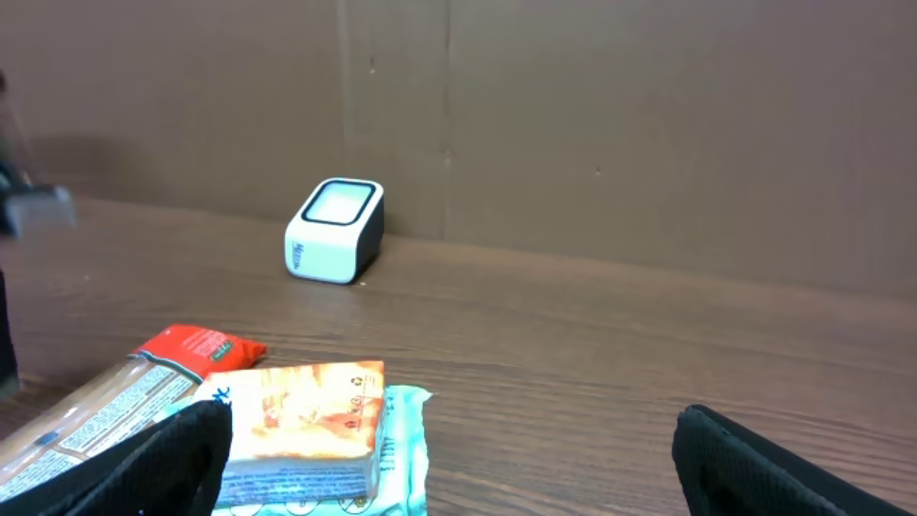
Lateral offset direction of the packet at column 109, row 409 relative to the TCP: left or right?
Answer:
Pretty sure it's left.
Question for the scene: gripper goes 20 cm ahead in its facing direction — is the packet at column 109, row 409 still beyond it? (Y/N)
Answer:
N
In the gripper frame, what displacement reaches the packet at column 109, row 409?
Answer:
You'd move 22.8 cm left, 14.6 cm down and 16.0 cm forward.
